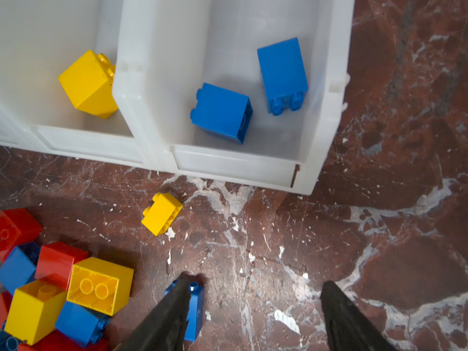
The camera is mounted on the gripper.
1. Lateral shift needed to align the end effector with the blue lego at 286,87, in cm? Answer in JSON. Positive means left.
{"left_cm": -2.7}
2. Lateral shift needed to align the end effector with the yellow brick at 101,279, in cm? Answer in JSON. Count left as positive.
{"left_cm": 13.8}
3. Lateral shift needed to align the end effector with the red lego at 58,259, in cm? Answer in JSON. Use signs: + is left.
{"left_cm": 19.0}
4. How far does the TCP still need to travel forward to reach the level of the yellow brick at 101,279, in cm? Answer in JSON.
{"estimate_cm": 6.2}
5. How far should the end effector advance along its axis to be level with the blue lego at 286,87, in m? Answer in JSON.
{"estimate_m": 0.099}
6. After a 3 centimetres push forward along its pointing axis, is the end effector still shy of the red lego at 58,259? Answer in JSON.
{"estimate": true}
